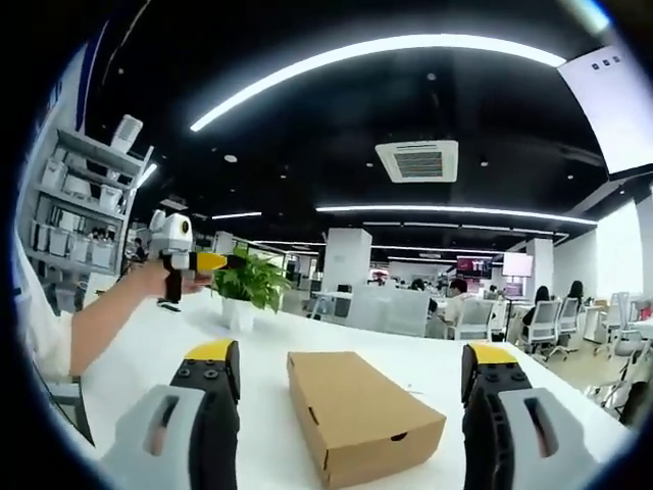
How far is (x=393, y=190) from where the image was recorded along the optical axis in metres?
3.642

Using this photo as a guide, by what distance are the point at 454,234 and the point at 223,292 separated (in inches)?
207.48

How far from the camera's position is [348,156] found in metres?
2.876

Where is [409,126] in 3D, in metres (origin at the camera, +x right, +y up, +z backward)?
(0.763, 1.418, -2.113)

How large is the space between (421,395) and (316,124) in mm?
2683

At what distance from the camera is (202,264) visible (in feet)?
0.829

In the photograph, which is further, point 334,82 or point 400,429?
point 334,82

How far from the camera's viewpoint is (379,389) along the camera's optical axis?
280 millimetres

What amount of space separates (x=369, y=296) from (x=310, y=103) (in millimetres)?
2062

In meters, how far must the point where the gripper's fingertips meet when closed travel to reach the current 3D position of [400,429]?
0.164

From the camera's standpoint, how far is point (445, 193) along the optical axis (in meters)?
3.412

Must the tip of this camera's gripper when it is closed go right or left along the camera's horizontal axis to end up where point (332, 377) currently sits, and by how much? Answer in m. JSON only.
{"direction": "left", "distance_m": 0.031}

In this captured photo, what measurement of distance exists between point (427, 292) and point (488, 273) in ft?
8.377

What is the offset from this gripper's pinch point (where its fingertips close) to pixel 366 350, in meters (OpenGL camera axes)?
(0.076, -0.327, -0.614)

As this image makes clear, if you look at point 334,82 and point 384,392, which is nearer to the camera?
point 384,392

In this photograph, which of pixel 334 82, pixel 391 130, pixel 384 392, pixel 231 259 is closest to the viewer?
pixel 384 392

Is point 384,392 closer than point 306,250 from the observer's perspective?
Yes

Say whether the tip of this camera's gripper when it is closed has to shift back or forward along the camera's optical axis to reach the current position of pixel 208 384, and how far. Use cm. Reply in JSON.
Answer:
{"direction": "back", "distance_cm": 6.7}

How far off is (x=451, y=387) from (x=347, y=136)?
2.716 meters

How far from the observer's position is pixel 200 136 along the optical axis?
235.3 cm

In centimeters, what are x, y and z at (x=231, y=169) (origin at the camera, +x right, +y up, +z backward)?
(-204.4, 143.0, -333.3)

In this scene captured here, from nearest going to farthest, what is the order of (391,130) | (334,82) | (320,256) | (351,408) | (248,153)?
(351,408) → (334,82) → (391,130) → (248,153) → (320,256)

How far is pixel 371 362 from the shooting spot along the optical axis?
617 mm

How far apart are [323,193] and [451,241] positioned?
3324mm

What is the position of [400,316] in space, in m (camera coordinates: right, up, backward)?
(0.310, -0.373, -1.107)

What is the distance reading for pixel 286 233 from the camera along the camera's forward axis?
211.62 inches

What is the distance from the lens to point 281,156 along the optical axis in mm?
2983
